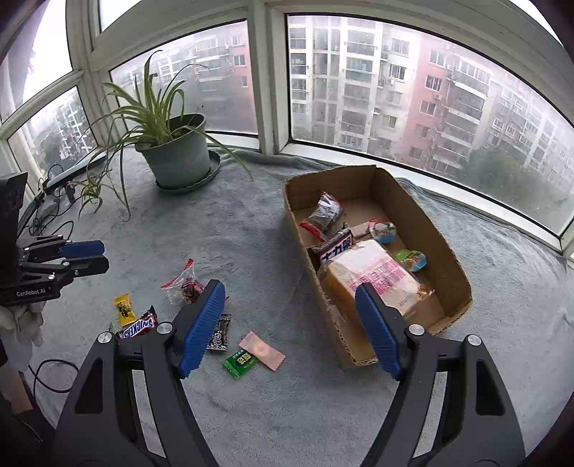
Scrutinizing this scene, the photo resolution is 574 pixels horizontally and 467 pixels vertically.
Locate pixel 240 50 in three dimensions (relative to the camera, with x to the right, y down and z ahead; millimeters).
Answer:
(-99, -365, 340)

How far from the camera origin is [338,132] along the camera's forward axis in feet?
1.35

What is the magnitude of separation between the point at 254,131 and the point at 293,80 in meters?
0.16

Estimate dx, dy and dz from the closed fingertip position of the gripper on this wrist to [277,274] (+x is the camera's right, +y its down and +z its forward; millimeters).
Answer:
(-15, 25, 152)

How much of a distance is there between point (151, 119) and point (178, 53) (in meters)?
0.25

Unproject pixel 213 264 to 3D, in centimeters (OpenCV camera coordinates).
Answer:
(-10.4, 5.2, 29.4)

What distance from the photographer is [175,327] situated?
0.07 meters

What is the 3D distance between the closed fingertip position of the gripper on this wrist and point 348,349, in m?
0.09

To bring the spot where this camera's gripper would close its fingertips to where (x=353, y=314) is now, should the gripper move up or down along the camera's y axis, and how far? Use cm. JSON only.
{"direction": "down", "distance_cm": 5.9}

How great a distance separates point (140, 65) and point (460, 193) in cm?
92.1

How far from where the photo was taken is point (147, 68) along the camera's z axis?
0.938 feet

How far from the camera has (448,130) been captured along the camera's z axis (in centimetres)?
30.5

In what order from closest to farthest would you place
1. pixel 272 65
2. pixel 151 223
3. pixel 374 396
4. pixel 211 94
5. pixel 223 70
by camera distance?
pixel 374 396
pixel 272 65
pixel 151 223
pixel 223 70
pixel 211 94

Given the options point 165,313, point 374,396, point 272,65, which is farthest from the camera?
point 272,65

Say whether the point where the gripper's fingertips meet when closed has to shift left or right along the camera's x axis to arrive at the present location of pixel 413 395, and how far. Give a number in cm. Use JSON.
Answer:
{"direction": "right", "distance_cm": 3.3}

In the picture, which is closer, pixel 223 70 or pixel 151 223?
pixel 151 223

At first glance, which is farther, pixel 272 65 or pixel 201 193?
pixel 201 193

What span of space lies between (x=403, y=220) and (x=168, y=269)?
35.8cm

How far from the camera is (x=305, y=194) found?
0.34m

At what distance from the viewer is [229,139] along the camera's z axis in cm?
50.1

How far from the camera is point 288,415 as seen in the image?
0.547 feet

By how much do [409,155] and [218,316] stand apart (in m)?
0.44

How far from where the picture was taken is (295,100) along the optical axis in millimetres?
395

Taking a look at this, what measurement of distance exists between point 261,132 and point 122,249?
1.135 feet

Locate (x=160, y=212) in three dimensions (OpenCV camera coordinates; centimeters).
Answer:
(-24.1, -2.9, 36.9)

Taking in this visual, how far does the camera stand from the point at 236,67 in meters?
0.38

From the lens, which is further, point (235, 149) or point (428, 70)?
point (235, 149)
